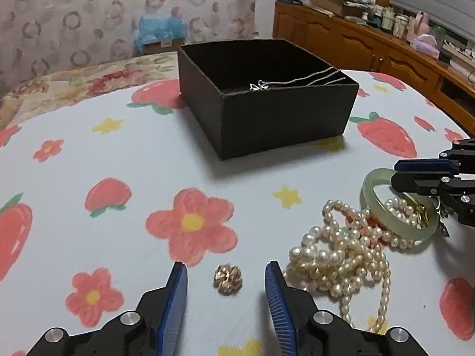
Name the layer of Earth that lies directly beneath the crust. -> The mantle
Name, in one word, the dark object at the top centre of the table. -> Box
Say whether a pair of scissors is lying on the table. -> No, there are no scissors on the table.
Find the depth of the small gold flower-shaped ornament seen at column 227, row 279. A rough figure will do. -> The estimated depth of the small gold flower-shaped ornament seen at column 227, row 279 from the camera is 13 centimeters.
Measured side to side, is the small gold flower-shaped ornament seen at column 227, row 279 larger than 4 centimeters? (yes/no) -> No
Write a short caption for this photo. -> Robot gripper approaching jewellery on a tablecloth
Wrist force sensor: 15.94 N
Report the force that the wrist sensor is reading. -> The wrist sensor reads 15.94 N.
